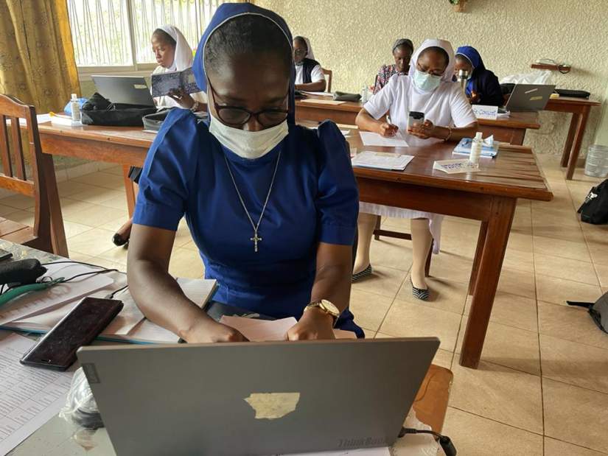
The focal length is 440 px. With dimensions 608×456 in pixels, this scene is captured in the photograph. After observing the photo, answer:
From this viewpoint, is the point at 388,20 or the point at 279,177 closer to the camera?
the point at 279,177

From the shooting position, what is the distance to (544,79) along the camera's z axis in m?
5.15

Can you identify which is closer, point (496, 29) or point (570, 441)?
point (570, 441)

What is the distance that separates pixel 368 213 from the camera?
2365mm

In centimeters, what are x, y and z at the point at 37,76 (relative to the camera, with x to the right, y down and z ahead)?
(-206, -117, 344)

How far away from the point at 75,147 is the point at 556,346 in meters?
2.55

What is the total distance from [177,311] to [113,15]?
4428 mm

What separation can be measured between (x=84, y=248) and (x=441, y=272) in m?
2.20

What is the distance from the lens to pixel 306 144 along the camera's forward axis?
3.46 ft

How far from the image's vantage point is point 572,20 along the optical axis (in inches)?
204

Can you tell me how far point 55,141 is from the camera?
234 centimetres

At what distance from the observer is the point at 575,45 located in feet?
17.2

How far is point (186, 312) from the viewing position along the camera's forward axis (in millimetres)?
795

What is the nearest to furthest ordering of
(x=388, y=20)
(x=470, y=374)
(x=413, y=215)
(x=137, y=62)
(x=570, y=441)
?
(x=570, y=441) → (x=470, y=374) → (x=413, y=215) → (x=137, y=62) → (x=388, y=20)

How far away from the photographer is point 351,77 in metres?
6.32

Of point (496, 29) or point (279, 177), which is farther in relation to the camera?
point (496, 29)

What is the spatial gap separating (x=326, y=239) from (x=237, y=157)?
0.28 meters

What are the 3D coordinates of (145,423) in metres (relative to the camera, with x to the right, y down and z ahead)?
(-0.18, 0.22, 0.51)

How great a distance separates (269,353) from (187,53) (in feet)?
10.0

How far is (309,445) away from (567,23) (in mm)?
6175

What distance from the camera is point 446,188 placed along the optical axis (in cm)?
171

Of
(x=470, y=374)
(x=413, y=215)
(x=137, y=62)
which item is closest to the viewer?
(x=470, y=374)

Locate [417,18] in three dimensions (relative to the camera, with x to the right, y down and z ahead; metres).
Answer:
(1.47, -2.71, 5.76)
